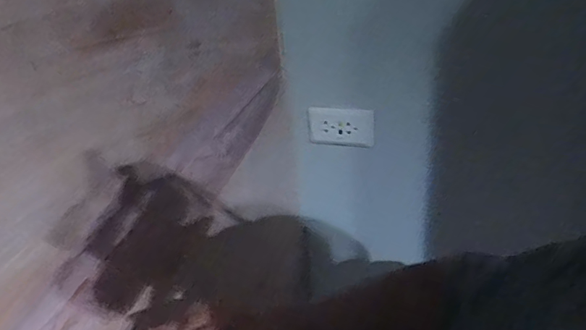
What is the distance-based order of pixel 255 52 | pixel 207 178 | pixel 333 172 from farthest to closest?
pixel 333 172, pixel 255 52, pixel 207 178

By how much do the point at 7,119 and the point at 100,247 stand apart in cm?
14.6

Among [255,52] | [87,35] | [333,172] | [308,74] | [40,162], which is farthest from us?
[333,172]

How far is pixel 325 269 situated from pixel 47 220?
687 millimetres

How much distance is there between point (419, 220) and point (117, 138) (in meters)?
0.628

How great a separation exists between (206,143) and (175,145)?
6.7 cm

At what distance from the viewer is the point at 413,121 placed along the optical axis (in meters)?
0.757

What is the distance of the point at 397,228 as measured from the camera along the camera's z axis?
2.983ft

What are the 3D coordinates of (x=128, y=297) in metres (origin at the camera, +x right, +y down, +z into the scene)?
(-0.160, 0.129, 0.454)

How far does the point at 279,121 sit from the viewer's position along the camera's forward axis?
2.722ft

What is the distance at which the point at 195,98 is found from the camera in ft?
1.772

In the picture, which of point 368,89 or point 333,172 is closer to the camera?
point 368,89

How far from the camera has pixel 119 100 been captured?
42.1 centimetres

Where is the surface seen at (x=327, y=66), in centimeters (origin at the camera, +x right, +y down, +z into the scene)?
(5.2, -14.9, 70.2)

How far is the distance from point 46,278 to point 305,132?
537mm

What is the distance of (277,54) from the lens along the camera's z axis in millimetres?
722

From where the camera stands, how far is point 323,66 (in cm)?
70.7

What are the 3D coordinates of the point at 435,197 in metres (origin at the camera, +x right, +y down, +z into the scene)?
(0.262, 0.061, 0.858)

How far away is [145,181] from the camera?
0.461 metres

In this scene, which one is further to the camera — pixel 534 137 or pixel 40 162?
pixel 534 137

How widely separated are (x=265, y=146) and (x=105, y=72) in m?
0.478

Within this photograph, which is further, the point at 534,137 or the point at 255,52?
the point at 534,137

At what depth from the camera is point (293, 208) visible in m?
0.927
